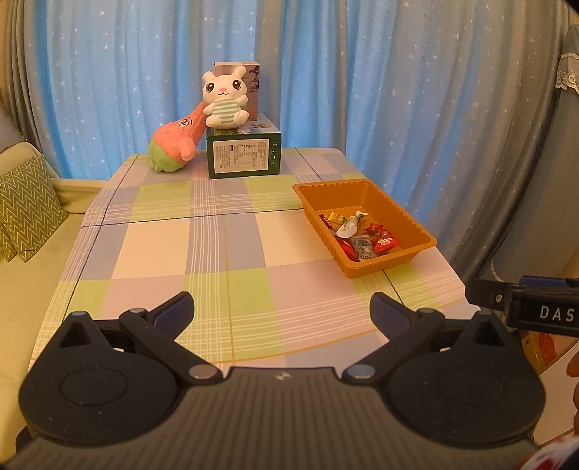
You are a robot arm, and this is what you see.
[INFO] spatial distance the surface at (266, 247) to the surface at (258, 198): 182 mm.
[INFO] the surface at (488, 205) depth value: 1105 mm.
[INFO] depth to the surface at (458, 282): 467 mm.
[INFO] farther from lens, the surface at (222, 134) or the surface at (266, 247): The surface at (222, 134).
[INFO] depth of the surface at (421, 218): 1263 mm.
